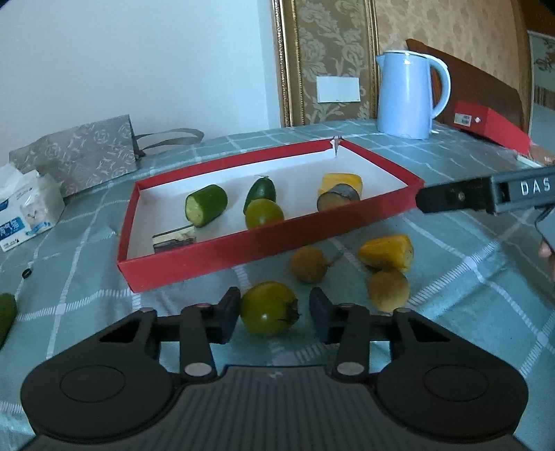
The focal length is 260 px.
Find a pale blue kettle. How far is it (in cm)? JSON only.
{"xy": [407, 111], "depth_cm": 53.9}
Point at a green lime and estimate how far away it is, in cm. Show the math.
Position in the image: (263, 212)
Opposite edges: (245, 216), (279, 207)
Span in pixels = sqrt((279 - 245)^2 + (216 - 207)^2) = 35 px
True span: about 3.1 cm
Distance = focal length * true span / span in pixels = 260 * 3.1 / 35 = 23.0 cm
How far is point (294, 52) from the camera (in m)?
0.638
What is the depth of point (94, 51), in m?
0.478
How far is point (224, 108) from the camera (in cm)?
74.2
